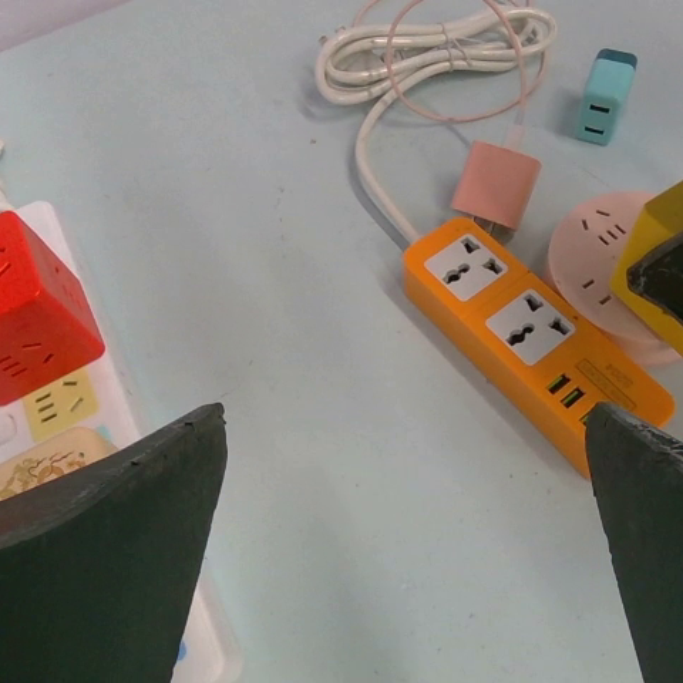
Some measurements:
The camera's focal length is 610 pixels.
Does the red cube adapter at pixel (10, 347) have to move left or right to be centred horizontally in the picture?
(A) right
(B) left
A
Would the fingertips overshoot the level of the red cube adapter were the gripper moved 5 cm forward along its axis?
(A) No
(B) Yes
A
